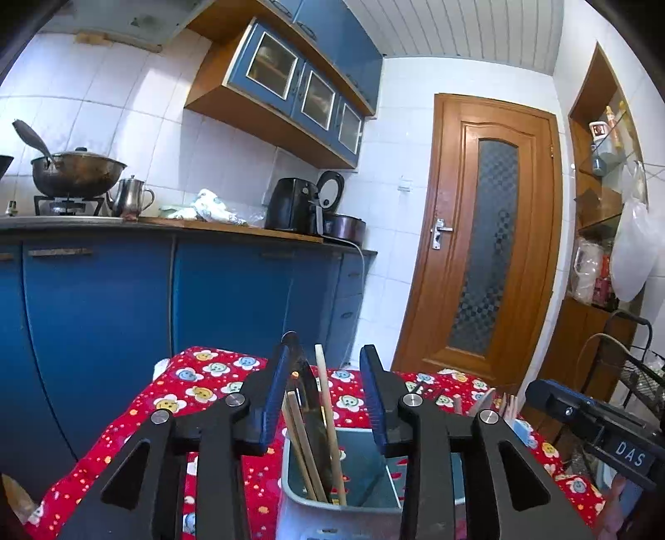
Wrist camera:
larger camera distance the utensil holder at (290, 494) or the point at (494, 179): The point at (494, 179)
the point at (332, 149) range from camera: 130 centimetres
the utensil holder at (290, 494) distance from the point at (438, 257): 147 centimetres
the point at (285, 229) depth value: 118 centimetres
